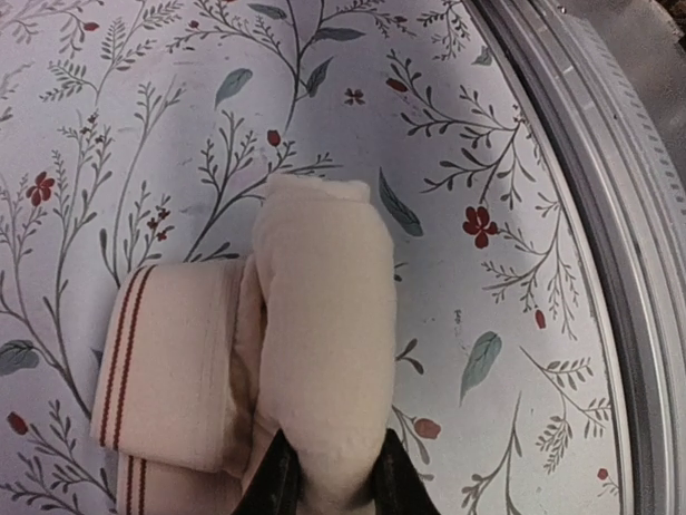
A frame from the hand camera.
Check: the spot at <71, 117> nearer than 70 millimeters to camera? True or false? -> False
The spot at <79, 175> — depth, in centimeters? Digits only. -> 12.3
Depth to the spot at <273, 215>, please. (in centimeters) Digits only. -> 9.0
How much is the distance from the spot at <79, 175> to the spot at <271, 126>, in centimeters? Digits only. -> 8.2
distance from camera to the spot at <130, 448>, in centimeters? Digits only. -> 7.9
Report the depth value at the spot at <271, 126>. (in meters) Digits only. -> 0.148
